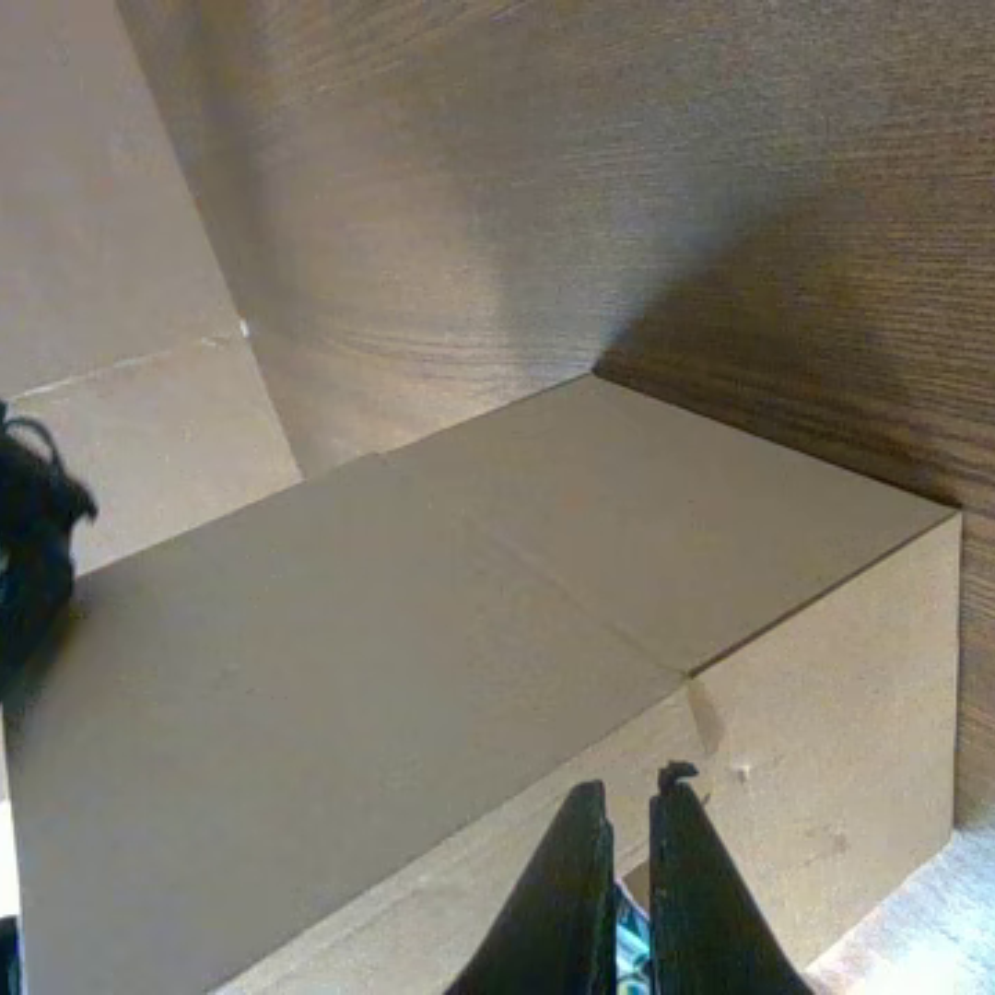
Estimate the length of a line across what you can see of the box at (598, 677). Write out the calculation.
Actual size ~ 26.0 cm
Edge pixels: (8, 724), (955, 649)
Size in the image = sqrt((955 - 8)**2 + (724 - 649)**2) = 950 px
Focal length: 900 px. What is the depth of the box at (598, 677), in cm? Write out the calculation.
Distance = focal length * actual size / size in the image = 900 * 26.0 / 950 = 24.6 cm
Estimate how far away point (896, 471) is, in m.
0.265
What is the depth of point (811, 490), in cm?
27.3
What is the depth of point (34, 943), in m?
0.165
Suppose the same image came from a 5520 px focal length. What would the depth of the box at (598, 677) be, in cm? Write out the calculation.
Distance = focal length * actual size / size in the image = 5520 * 26.0 / 950 = 151.1 cm
